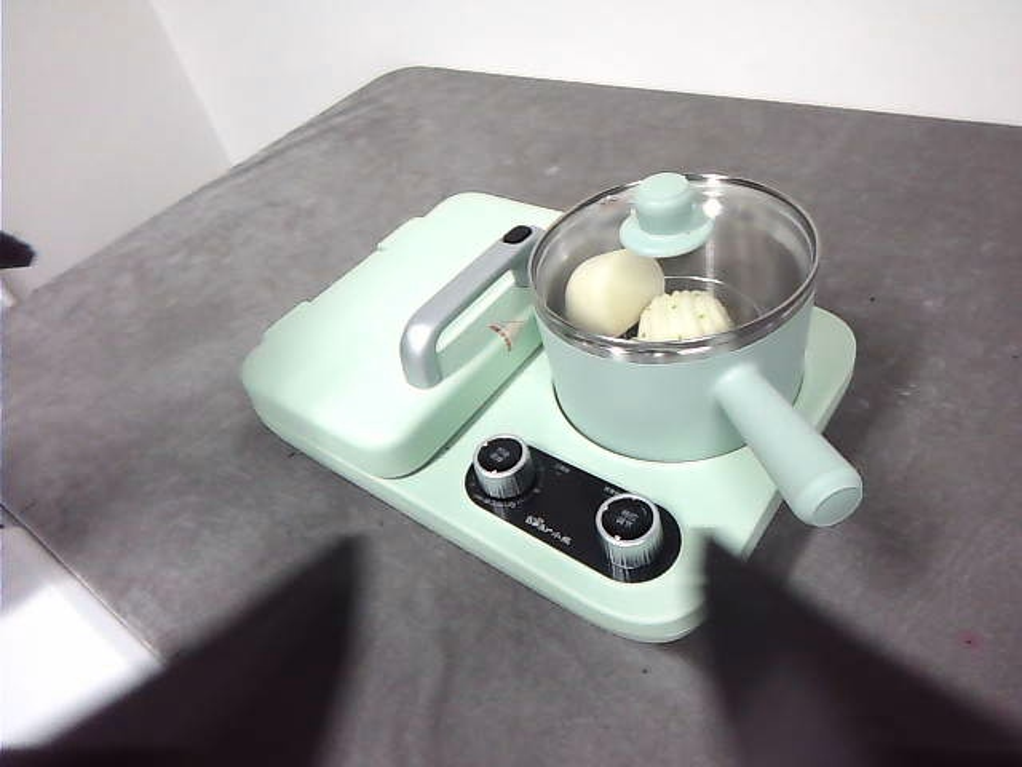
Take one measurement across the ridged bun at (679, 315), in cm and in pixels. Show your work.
True span ≈ 4.9 cm
Edges: (639, 320), (726, 310)
Span in the image = sqrt((726 - 639)^2 + (320 - 310)^2) = 88 px
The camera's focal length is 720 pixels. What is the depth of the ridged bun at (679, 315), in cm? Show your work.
Distance = focal length * true span / span in the image = 720 * 4.9 / 88 = 40.1 cm
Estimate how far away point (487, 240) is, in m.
0.541
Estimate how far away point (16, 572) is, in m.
0.525
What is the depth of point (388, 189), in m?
0.833
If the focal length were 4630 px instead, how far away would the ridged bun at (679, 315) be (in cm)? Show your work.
Distance = focal length * true span / span in the image = 4630 * 4.9 / 88 = 257.8 cm
